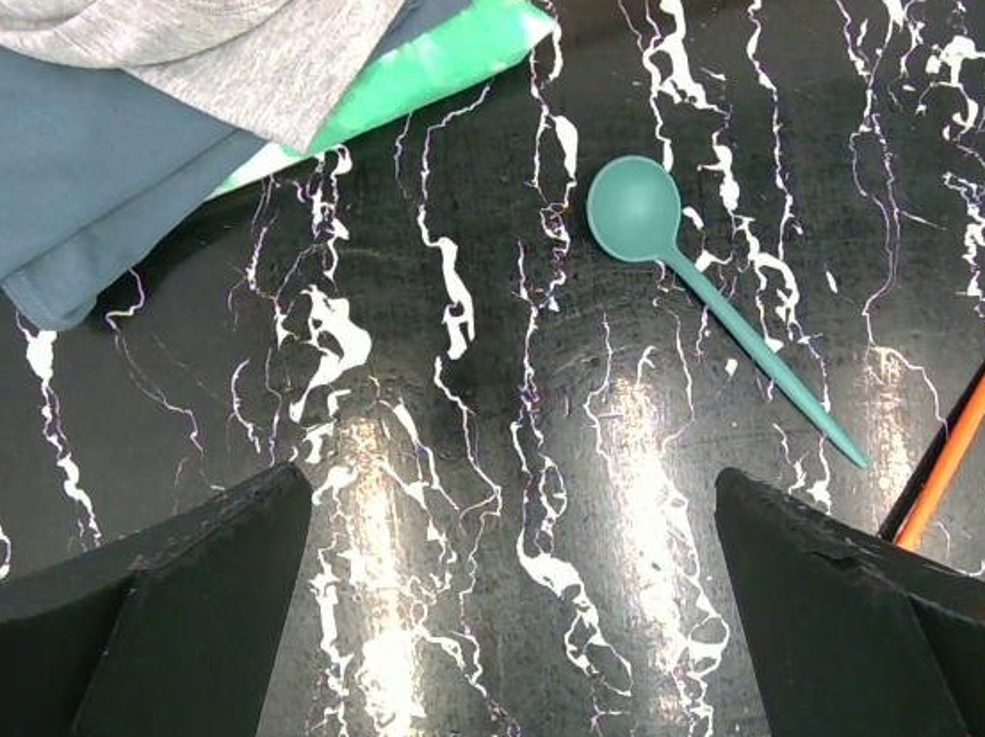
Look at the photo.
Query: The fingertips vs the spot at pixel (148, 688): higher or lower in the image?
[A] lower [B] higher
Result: [B]
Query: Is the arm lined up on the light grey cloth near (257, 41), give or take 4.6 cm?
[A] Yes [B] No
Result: [B]
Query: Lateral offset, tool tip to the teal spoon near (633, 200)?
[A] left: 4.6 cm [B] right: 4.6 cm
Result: [B]
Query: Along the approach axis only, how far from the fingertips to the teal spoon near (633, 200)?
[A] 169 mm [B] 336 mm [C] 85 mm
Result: [A]
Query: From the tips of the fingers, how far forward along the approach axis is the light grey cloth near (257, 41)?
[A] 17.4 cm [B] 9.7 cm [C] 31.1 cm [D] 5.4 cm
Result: [A]
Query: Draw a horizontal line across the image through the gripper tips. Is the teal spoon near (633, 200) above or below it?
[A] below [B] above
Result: [B]
